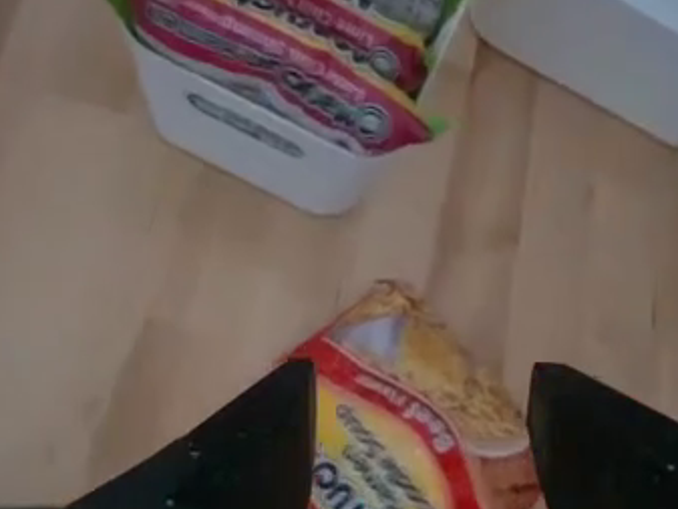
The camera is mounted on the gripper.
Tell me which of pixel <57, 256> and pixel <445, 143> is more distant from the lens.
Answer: pixel <445, 143>
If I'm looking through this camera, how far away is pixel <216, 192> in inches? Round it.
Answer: 14
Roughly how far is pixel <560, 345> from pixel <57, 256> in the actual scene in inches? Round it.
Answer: 11
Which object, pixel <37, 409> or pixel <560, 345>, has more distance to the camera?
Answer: pixel <560, 345>
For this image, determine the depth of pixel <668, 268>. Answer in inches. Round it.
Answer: 16
